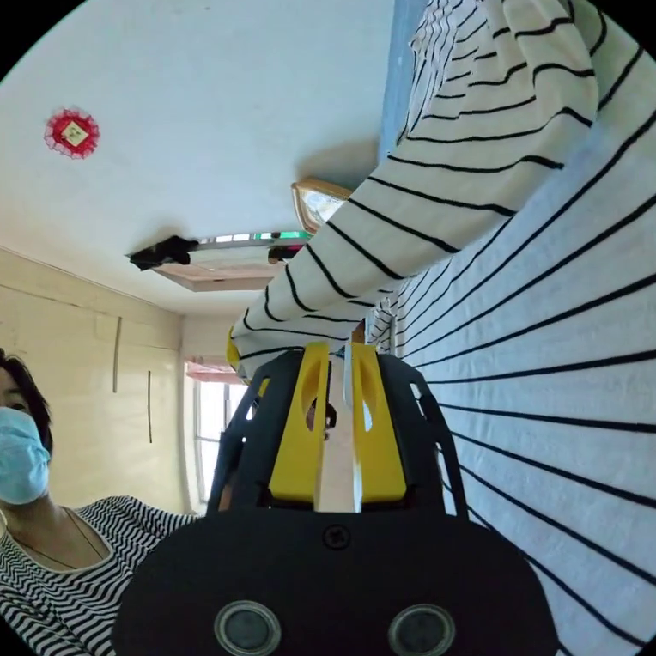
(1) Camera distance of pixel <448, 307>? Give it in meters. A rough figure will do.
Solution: Approx. 0.38m
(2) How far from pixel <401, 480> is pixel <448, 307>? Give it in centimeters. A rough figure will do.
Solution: Approx. 38cm
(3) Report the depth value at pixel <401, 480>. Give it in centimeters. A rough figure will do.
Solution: Approx. 6cm
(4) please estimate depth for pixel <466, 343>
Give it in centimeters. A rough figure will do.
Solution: Approx. 31cm
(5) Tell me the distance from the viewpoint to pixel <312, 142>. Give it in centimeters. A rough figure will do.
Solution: Approx. 96cm
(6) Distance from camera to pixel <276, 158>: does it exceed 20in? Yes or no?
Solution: Yes
